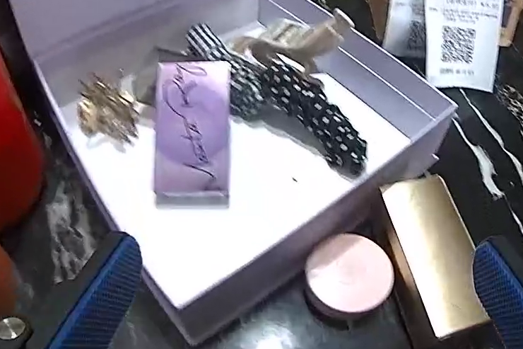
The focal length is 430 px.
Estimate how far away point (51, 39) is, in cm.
28.5
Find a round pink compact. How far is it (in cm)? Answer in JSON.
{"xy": [349, 276], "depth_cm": 23.3}
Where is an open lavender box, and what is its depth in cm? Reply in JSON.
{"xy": [305, 222], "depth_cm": 21.6}
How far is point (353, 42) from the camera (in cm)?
34.4
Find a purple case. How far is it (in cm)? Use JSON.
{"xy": [192, 131], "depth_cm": 27.9}
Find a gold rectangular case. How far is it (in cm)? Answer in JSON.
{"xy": [437, 259], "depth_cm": 22.8}
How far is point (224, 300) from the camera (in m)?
0.206
